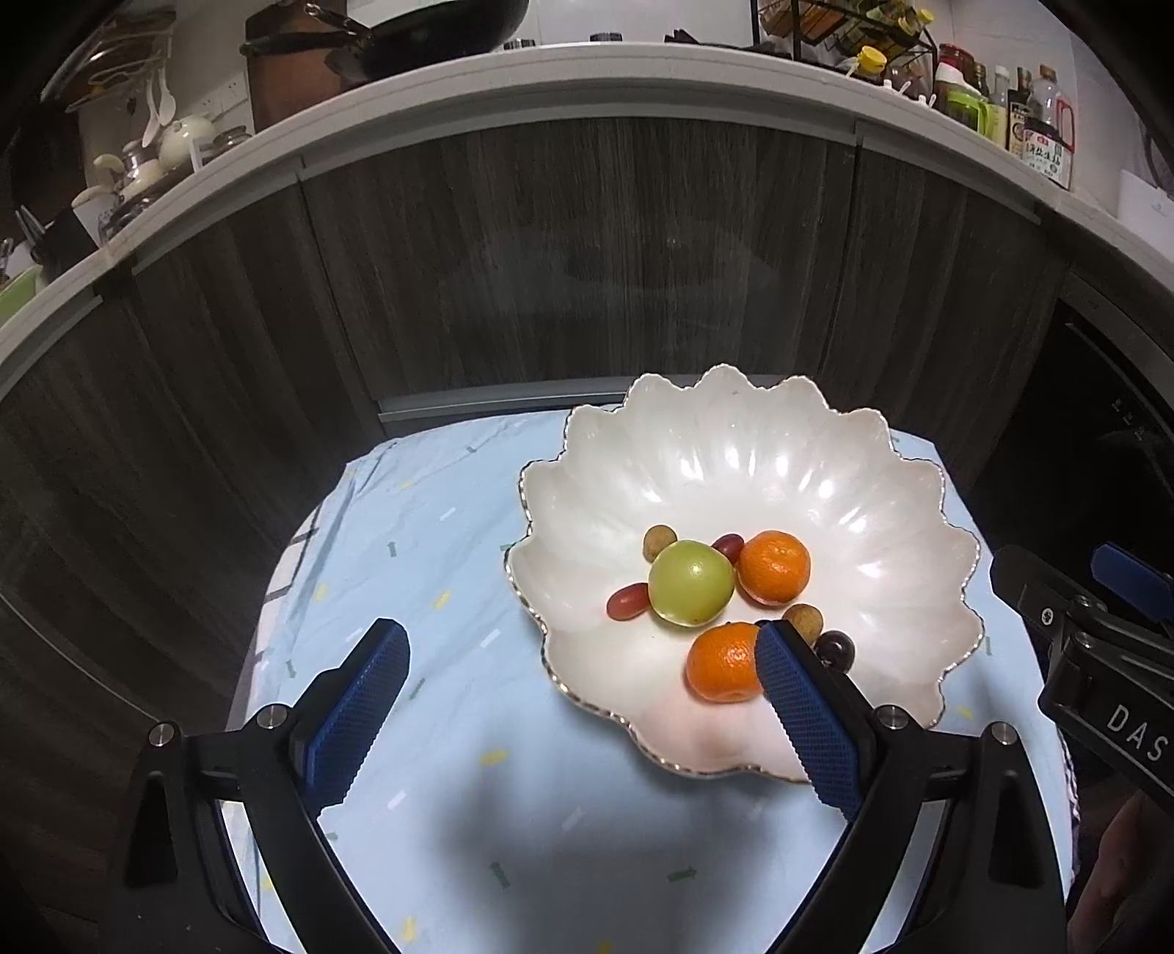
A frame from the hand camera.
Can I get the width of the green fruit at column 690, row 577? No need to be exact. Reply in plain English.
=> Around 5 centimetres across.
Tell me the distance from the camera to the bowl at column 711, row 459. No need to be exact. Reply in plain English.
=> 33 centimetres from the camera.
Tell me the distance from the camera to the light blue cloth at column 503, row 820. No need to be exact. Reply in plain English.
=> The camera is 19 centimetres from the light blue cloth at column 503, row 820.
